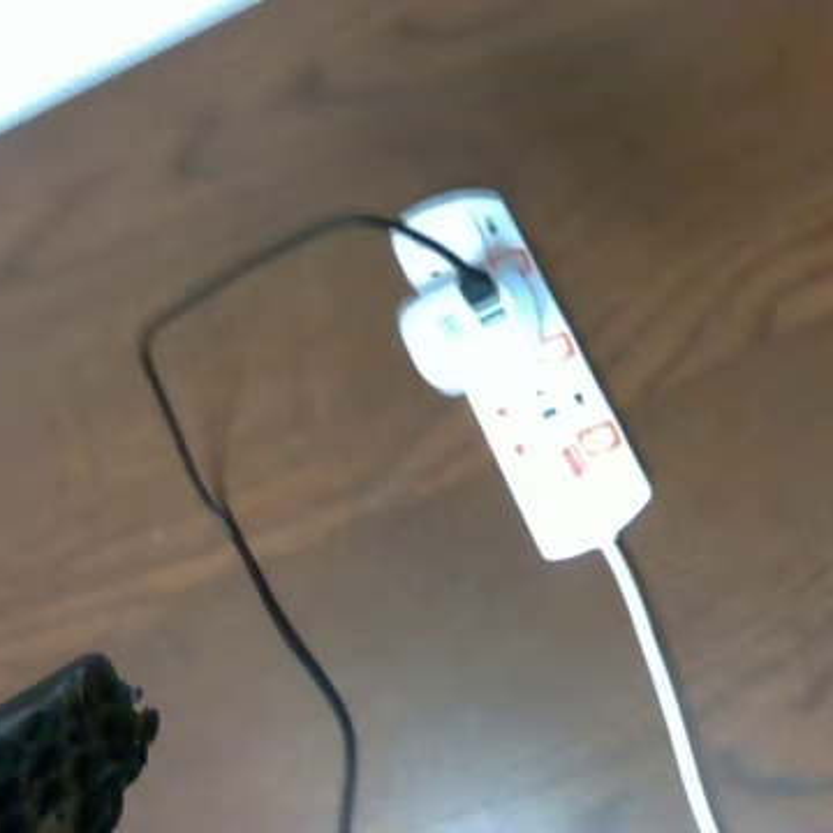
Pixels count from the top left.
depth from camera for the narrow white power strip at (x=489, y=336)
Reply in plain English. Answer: I'd estimate 37.7 cm.
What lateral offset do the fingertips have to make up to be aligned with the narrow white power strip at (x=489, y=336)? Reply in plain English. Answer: 0.5 cm to the right, roughly.
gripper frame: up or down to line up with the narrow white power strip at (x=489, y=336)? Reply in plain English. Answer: You'd move down.
